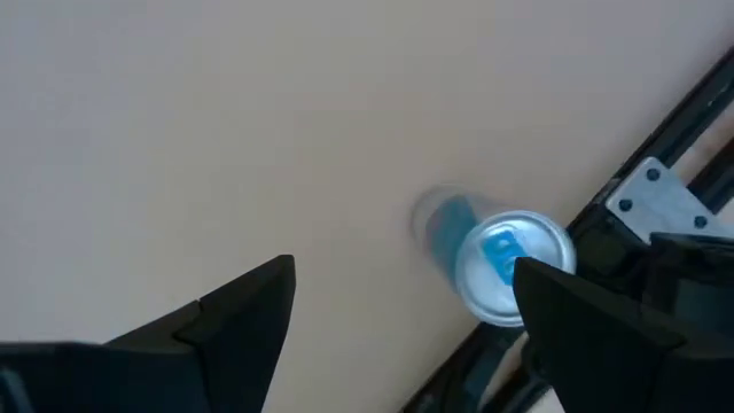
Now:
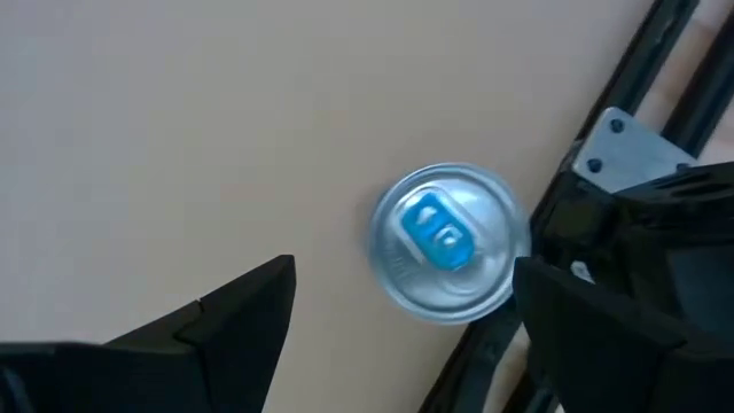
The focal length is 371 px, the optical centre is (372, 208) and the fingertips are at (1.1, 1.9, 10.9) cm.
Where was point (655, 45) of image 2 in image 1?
[706, 107]
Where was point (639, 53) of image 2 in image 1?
[689, 111]
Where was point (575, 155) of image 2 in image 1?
[610, 192]
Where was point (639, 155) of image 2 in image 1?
[666, 203]
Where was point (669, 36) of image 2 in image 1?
[720, 101]
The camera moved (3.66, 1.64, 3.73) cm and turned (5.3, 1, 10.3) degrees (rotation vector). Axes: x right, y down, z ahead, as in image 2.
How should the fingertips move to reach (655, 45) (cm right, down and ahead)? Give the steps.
In image 1: (706, 107)
Lens distortion: small
Corrected for the turn = (706, 107) rotated by (-5.3, -1, -10.3) degrees = (666, 89)
Shift in y = 89 − 45 = 44 px
Pixels from centre = 89 − 208 = -119 px
Depth = (focal length × move down − pixels from centre × move ahead) ÷ shift = (371 × 1.64 − (-119) × 3.73) ÷ 44 = (608.44 − (-443.87)) ÷ 44 = 1052.31 ÷ 44 = 23.9 cm
Right of the camera ≈ 18.5 cm
Down from the camera ≈ -10.7 cm
Offset = (right, down, depth) − fingertips = (18.5, -10.7, 23.9) − (1.1, 1.9, 10.9) = (17.4, -12.6, 13.0) cm
Between the fingers? no
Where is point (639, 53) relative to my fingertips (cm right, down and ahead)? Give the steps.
In image 1: (689, 111)
Lens distortion: small
Corrected for the turn = (689, 111) rotated by (-5.3, -1, -10.3) degrees = (652, 96)
Shift in y = 96 − 53 = 43 px
Pixels from centre = 96 − 208 = -112 px
Depth = (focal length × move down − pixels from centre × move ahead) ÷ shift = (371 × 1.64 − (-112) × 3.73) ÷ 43 = (608.44 − (-417.76)) ÷ 43 = 1026.2 ÷ 43 = 23.9 cm
Right of the camera ≈ 17.4 cm
Down from the camera ≈ -10.2 cm
Offset = (right, down, depth) − fingertips = (17.4, -10.2, 23.9) − (1.1, 1.9, 10.9) = (16.3, -12.1, 13.0) cm
Between the fingers? no
